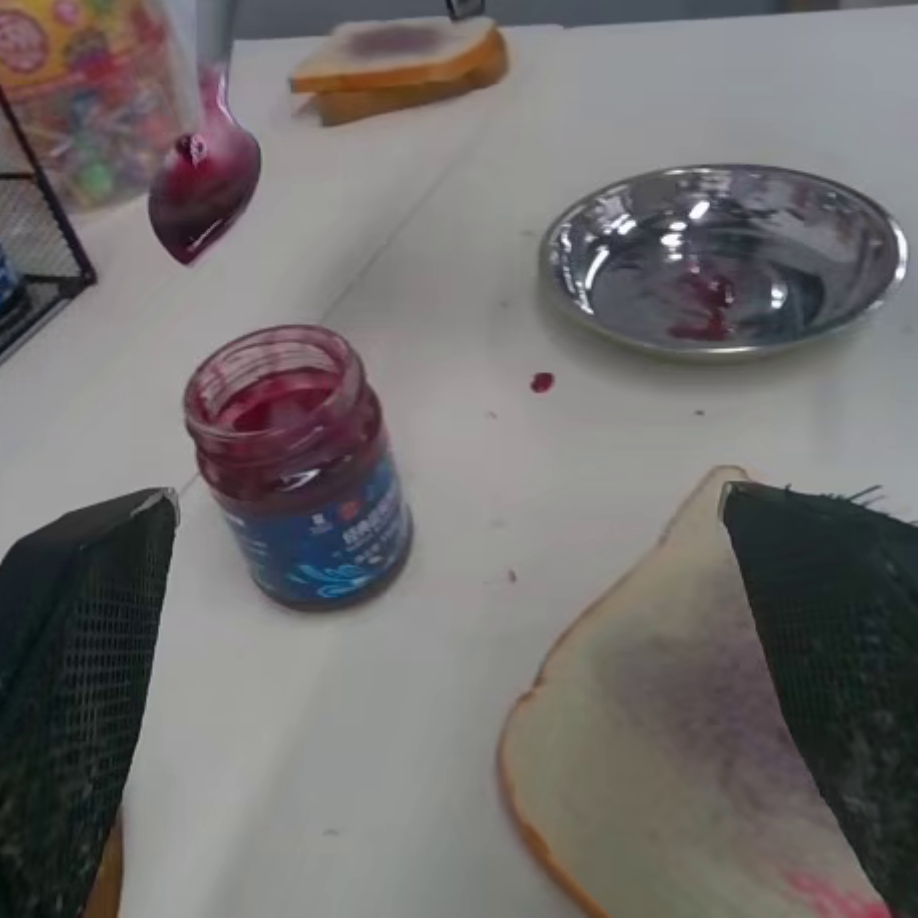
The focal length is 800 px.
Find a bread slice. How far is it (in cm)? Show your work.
Location: (397, 55)
Opposite edges: (308, 59), (496, 48)
Size in the image = √((496 - 308)² + (59 - 48)²) = 188 px
Actual size ≈ 13.6 cm
Distance = focal length × actual size / size in the image = 800 × 13.6 / 188 = 57.9 cm
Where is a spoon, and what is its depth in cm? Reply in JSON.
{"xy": [207, 181], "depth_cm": 19.6}
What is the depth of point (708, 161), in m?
0.426
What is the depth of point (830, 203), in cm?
33.3
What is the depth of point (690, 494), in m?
0.266
